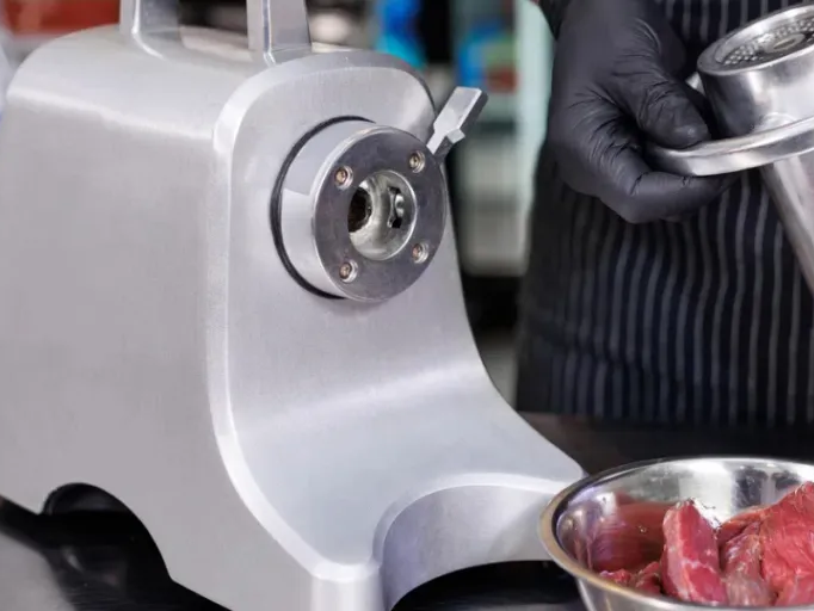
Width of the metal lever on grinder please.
roughly 0.7 inches
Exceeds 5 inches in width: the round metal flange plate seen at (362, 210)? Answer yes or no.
no
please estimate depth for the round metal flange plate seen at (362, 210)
Roughly 43.2 inches.
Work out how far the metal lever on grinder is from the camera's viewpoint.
Maybe 44.1 inches.
